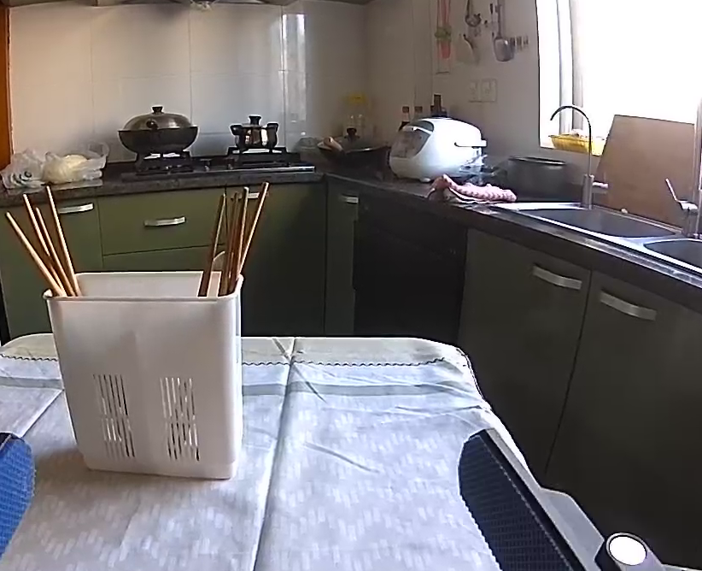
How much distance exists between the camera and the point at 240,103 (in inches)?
90.83

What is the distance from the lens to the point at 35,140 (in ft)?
6.370

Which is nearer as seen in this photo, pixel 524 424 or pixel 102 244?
pixel 524 424

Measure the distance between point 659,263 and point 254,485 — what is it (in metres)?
0.777

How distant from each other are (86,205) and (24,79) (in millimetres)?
818

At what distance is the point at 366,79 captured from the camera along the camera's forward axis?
2512mm

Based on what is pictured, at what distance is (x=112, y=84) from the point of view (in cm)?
203.1

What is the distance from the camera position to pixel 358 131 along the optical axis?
7.889 ft

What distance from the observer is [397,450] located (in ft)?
1.464

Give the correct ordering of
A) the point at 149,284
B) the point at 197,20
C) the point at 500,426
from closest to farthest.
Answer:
1. the point at 149,284
2. the point at 500,426
3. the point at 197,20

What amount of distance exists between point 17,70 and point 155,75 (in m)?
0.633

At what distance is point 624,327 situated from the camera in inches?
33.25

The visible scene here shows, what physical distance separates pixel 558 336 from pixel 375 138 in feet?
5.108

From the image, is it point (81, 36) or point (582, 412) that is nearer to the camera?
point (582, 412)

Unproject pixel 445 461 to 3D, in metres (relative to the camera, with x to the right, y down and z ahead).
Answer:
(0.086, 0.149, 0.434)

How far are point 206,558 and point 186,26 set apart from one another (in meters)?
2.339

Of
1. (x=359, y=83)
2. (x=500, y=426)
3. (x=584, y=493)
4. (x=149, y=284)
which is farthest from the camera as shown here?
(x=359, y=83)

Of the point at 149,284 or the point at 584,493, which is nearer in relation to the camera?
the point at 149,284

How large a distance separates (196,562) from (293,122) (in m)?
2.344

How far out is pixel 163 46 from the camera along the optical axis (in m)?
2.086

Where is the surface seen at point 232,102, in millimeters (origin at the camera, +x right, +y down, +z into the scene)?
(-520, -851, 2288)

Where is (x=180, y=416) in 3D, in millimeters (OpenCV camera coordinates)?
(-124, 98, 367)

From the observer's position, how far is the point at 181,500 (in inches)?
14.21
